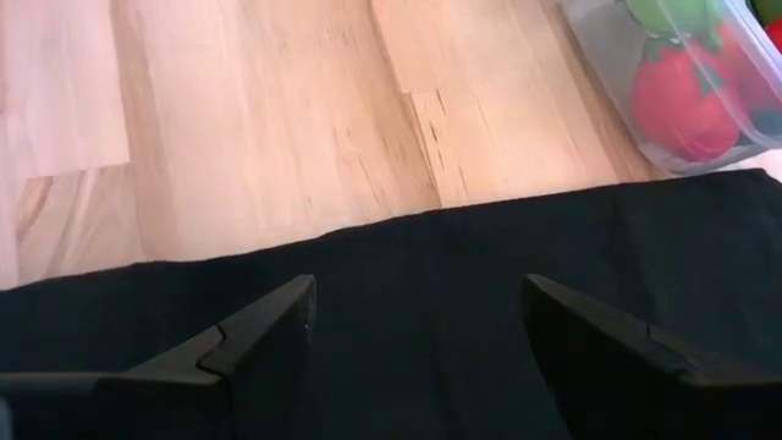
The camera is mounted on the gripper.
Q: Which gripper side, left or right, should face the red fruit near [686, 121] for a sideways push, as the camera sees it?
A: Right
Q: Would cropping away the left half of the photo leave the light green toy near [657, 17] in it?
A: Yes
